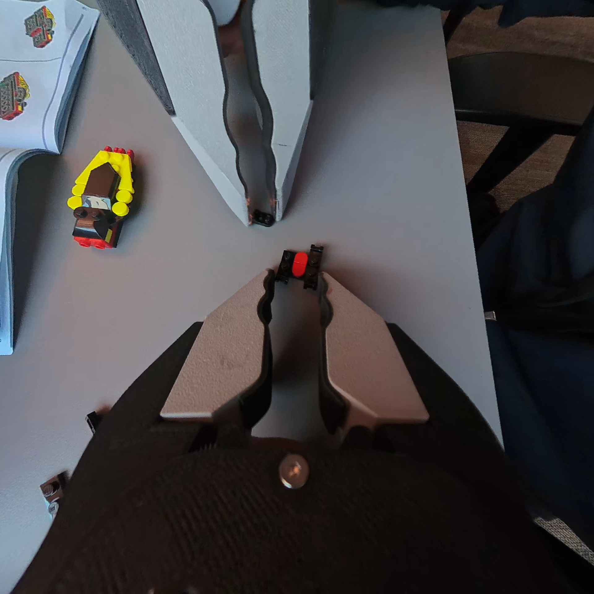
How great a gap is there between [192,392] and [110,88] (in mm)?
229

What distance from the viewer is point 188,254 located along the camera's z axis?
0.154 metres

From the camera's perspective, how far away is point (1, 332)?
0.427 ft

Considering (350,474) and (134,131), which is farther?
(134,131)

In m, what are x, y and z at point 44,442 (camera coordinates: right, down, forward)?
(-0.125, 0.072, 0.123)

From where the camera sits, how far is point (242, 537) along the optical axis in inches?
1.63

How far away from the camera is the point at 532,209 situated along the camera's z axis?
220 millimetres

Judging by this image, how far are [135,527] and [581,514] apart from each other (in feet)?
0.963

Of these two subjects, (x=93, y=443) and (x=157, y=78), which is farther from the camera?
(x=157, y=78)

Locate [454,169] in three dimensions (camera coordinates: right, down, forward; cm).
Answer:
(11.9, -9.7, 18.8)

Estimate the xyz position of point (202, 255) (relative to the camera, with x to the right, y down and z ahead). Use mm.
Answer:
(-58, -26, 154)

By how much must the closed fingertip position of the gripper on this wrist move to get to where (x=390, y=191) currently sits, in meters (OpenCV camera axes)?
(0.067, -0.060, 0.026)

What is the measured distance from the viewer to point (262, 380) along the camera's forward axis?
7.3 centimetres

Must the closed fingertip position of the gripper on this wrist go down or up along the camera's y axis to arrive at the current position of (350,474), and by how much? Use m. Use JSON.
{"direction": "down", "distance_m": 0.050}

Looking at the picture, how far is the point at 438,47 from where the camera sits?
0.218 m

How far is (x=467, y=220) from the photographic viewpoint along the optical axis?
0.178 metres

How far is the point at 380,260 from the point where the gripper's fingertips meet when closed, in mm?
57

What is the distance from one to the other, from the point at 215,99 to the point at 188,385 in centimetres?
11.9

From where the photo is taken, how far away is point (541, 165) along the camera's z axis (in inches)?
45.56

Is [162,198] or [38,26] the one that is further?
[38,26]

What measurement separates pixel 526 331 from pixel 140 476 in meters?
0.240

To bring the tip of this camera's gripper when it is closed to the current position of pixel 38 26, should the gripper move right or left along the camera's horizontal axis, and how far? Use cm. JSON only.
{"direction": "left", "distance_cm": 18.7}

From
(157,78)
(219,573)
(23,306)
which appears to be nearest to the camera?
(219,573)

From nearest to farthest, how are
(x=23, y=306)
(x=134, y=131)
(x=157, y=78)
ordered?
(x=157, y=78) → (x=23, y=306) → (x=134, y=131)

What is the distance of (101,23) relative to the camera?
0.191 meters

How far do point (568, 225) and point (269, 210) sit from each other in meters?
0.209
